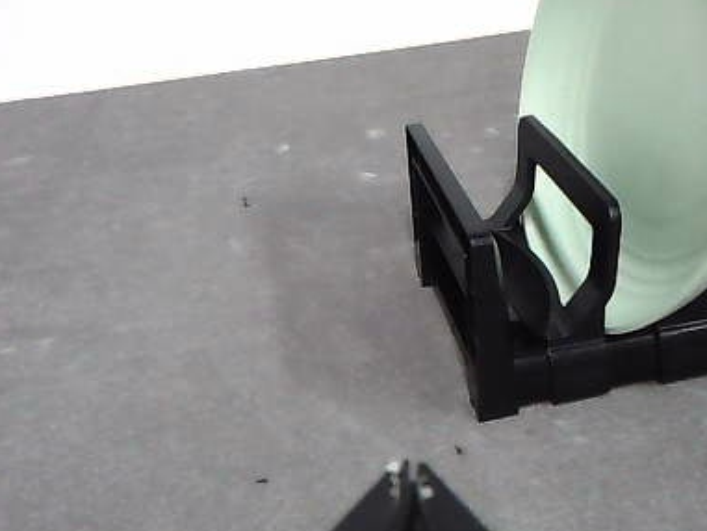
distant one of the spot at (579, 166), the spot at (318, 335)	spot at (318, 335)
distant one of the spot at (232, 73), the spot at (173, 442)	spot at (232, 73)
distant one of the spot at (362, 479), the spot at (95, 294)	spot at (95, 294)
